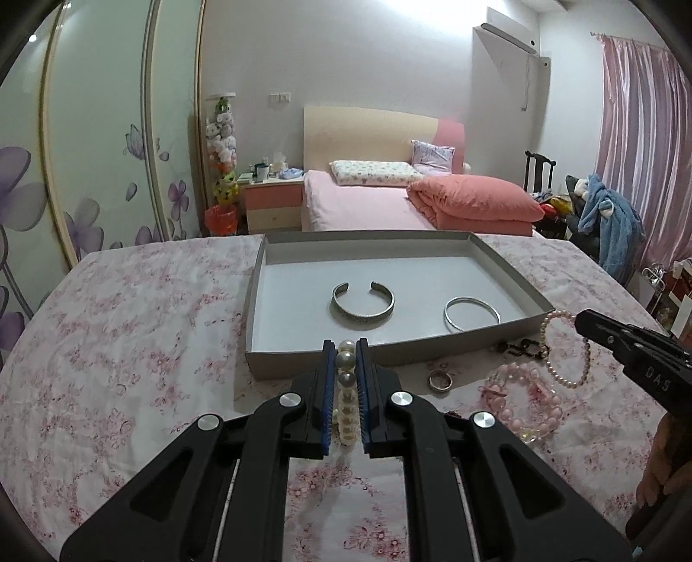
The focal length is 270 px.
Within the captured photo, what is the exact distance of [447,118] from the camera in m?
2.015

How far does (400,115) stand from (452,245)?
2.043 m

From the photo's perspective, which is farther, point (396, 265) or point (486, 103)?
point (486, 103)

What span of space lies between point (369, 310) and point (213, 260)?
23.4cm

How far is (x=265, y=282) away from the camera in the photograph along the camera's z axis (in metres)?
0.307

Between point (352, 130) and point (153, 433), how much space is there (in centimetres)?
223.8

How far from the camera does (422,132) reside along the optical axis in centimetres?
200.2

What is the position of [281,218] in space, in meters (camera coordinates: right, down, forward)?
(-0.484, -0.472, 1.948)

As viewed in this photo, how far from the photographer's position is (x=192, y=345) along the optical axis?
218 millimetres

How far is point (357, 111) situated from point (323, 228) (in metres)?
1.324

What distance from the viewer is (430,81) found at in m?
1.800

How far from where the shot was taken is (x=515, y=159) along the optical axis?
233.0 centimetres

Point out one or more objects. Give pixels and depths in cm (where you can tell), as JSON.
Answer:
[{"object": "thin silver bangle", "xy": [472, 313]}, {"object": "pink bead bracelet", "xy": [525, 402]}, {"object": "white pearl bracelet", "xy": [347, 389]}, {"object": "grey box", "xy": [255, 302]}, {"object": "open silver cuff", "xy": [363, 302], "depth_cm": 28.7}]

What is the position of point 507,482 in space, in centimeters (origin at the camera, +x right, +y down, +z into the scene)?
(3.7, 4.6, 3.9)

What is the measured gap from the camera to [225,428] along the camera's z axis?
0.062m

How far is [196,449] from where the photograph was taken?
0.163ft

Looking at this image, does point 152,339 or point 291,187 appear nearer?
point 152,339

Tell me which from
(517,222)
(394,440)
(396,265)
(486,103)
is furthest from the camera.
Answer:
(486,103)
